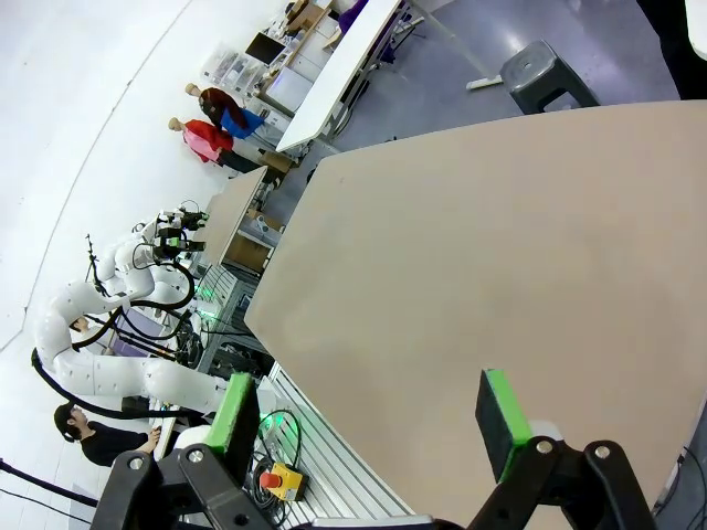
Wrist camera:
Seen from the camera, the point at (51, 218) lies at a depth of 3.46m.
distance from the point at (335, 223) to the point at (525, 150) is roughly 0.53m
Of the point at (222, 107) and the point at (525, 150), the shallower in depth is the point at (525, 150).
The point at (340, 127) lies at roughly 4.21m from the camera.
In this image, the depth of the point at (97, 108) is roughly 3.52m.
